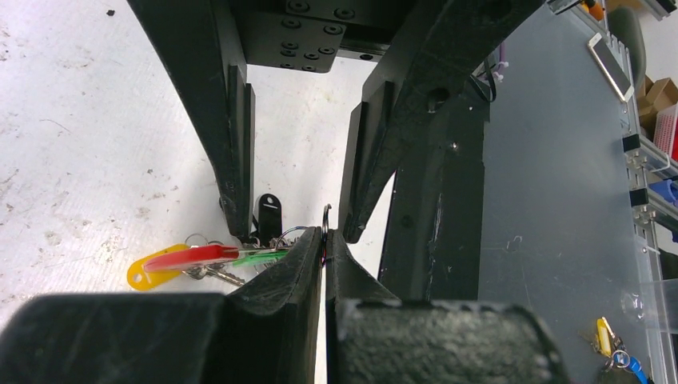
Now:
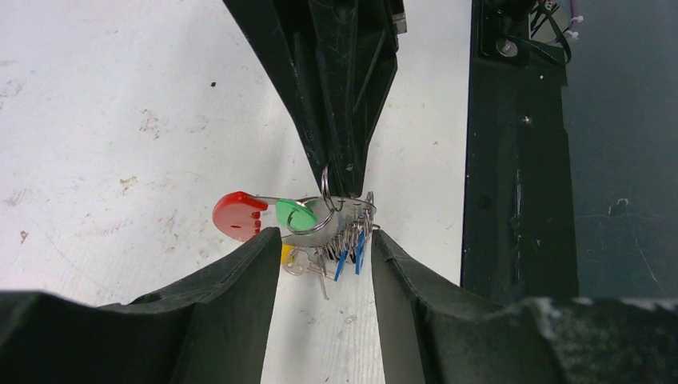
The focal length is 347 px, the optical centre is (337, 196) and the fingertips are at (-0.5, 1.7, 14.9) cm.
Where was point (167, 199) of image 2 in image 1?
[4, 152]
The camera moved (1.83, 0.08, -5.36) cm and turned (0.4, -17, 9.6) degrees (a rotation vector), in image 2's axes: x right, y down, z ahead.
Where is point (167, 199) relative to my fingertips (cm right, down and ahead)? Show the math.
Match in image 1: (4, 152)
Lens distortion: small
Without the rotation = (4, 152) rotated by (-0.4, 17, -9.6) degrees = (160, 200)
Shift in x = 160 - 167 = -7 px, too small to triangulate
Depth ≈ 34.1 cm
Right of the camera = (x - centre x) * depth / focal length = (167 - 337) * 34.1 / 347 = -16.7 cm
Down from the camera = (y - centre y) * depth / focal length = (199 - 196) * 34.1 / 347 = 0.3 cm
From the fingertips = (right, down, depth) - fingertips = (-16.7, 0.3, 34.1) - (-0.5, 1.7, 14.9) = (-16.2, -1.4, 19.2) cm
Between the fingers? no
